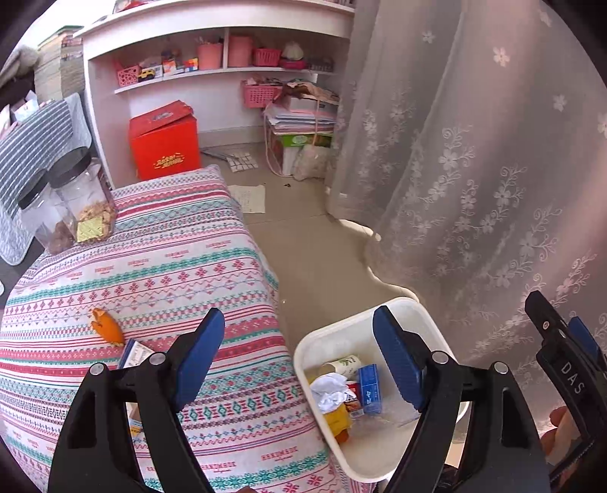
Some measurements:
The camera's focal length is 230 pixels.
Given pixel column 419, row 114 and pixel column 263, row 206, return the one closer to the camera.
pixel column 419, row 114

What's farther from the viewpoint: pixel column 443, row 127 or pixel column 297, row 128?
pixel column 297, row 128

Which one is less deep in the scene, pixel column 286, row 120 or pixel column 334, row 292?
pixel column 334, row 292

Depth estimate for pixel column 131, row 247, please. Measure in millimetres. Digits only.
324

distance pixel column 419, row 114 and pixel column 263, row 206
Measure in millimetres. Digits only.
603

